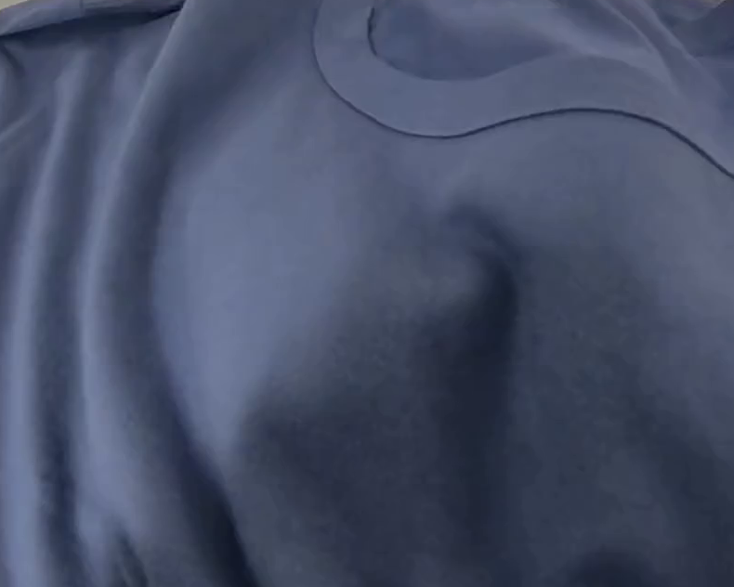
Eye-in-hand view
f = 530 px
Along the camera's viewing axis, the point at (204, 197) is 12.2 cm out.
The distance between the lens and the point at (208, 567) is 9.1 cm.
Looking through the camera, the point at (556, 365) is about 9.4 cm away.
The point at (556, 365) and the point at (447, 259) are 2.9 cm apart.
